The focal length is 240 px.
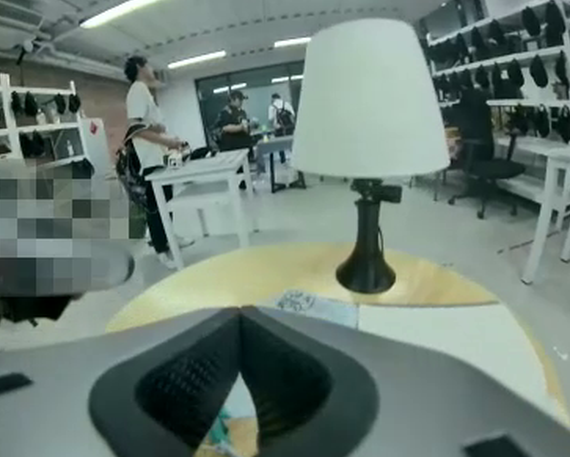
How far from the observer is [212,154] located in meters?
1.800

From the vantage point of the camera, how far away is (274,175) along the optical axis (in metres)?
3.399

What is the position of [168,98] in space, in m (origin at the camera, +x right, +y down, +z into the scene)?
(-2.567, -2.922, 4.377)

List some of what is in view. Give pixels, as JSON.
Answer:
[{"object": "pouch", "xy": [303, 300]}]

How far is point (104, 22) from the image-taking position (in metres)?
1.940

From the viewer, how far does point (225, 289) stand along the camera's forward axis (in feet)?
1.353

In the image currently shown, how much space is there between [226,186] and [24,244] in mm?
1635

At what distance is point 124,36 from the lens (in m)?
2.544

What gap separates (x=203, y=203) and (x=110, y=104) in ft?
13.721

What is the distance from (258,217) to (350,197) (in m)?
1.182

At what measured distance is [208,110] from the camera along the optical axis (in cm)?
457.0

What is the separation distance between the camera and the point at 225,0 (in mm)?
2395

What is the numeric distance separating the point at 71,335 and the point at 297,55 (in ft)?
19.074

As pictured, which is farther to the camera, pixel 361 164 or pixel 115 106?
pixel 115 106

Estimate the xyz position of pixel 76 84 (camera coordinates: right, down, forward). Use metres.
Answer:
(-3.428, -2.339, 2.516)

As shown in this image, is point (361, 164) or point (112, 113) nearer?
point (361, 164)

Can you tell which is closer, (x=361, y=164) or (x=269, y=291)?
(x=361, y=164)

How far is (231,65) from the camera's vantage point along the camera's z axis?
4.271 metres
